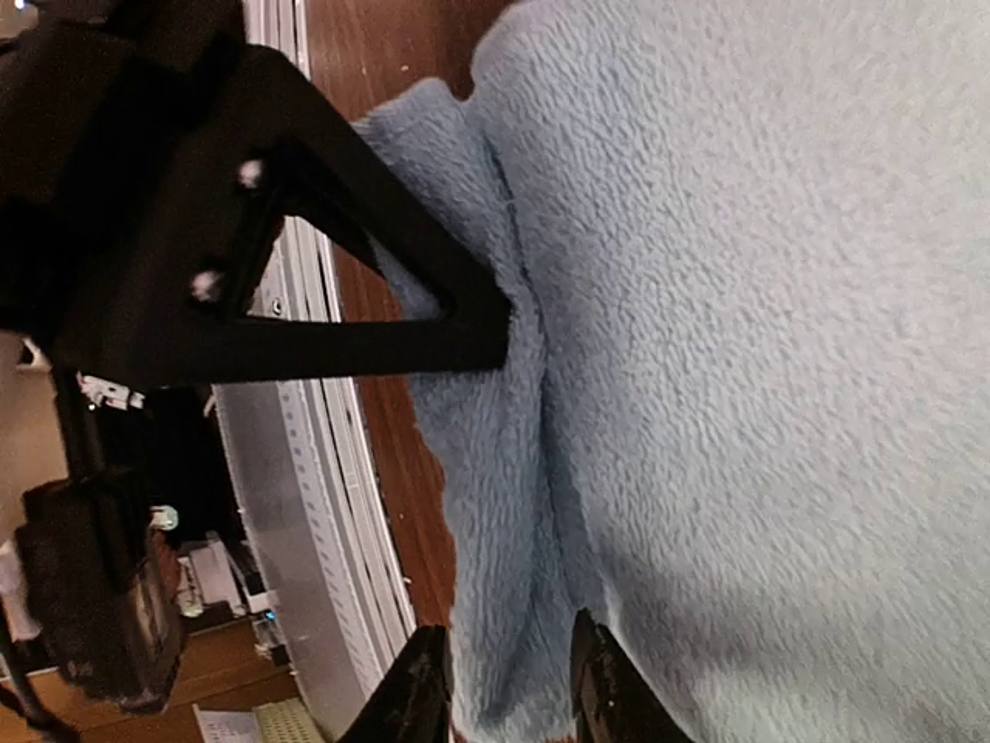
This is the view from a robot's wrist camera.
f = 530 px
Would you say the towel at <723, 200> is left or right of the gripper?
From what I can see, right.
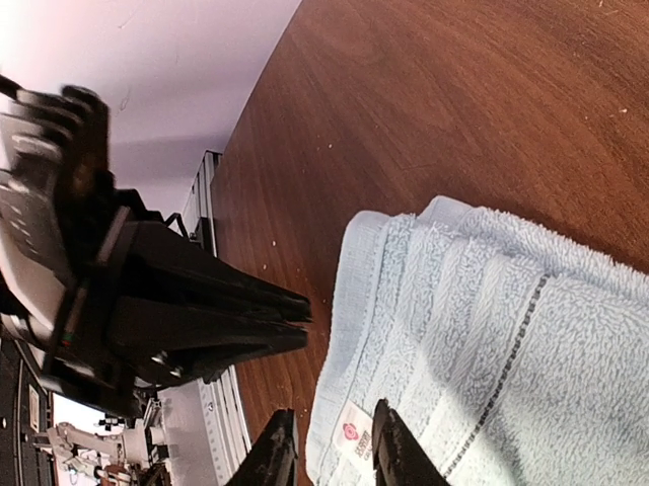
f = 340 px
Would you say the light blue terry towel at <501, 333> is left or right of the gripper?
From what I can see, right.
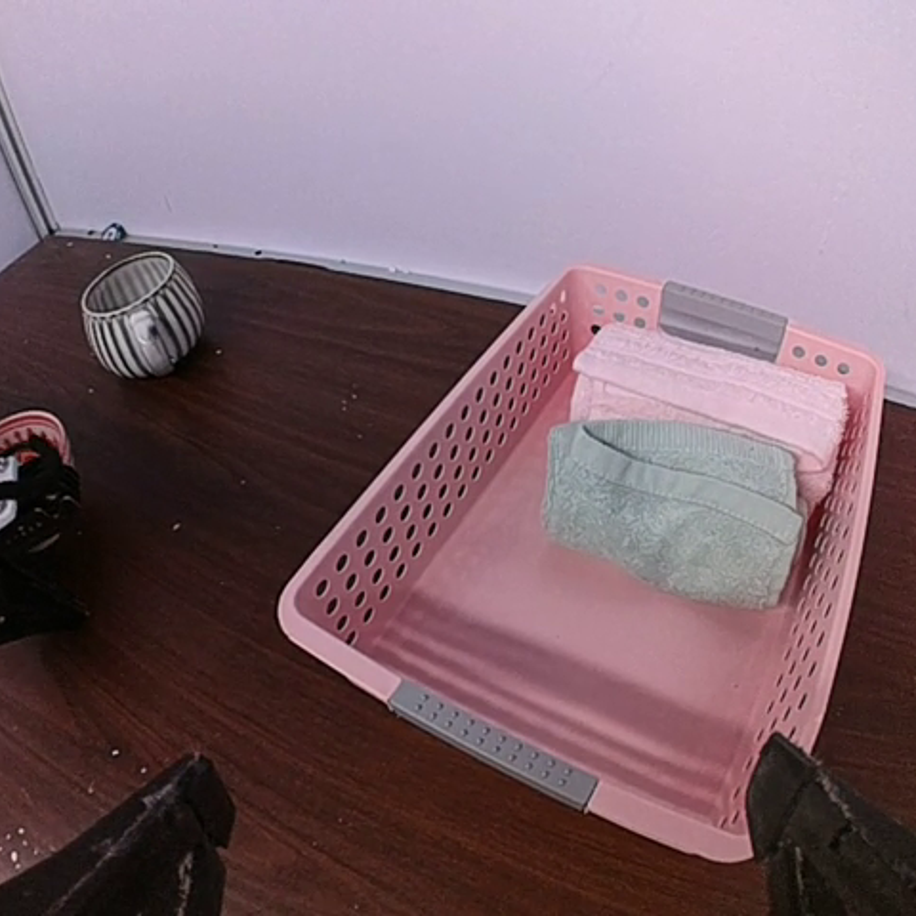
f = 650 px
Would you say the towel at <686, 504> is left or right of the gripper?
From what I can see, right.
